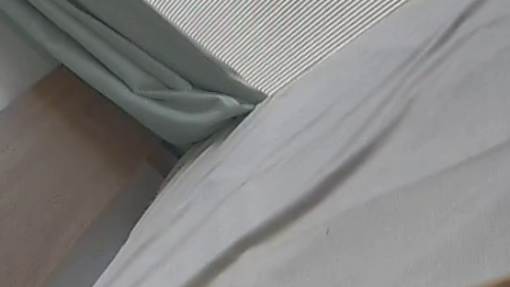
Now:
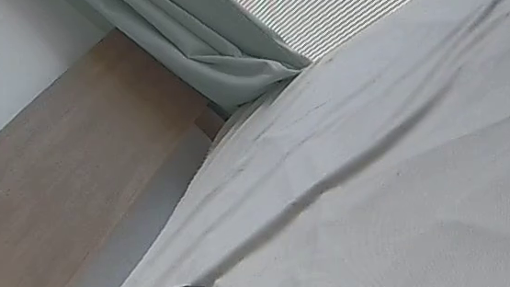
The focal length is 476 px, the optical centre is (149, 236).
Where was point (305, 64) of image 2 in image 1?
[260, 99]
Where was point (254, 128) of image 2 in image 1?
[201, 168]
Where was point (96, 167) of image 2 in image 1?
[33, 211]
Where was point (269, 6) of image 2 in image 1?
[222, 38]
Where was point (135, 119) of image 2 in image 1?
[79, 158]
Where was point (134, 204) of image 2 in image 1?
[73, 251]
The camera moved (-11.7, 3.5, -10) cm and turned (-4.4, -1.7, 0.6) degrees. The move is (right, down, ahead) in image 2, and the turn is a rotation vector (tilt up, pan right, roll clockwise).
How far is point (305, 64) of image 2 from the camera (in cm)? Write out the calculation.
In image 1: (260, 99)
Lens distortion: too large to triangulate
Depth by eye ≈ 127.0 cm
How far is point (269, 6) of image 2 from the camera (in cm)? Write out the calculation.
In image 1: (222, 38)
Lens distortion: too large to triangulate
Depth by eye ≈ 124.1 cm
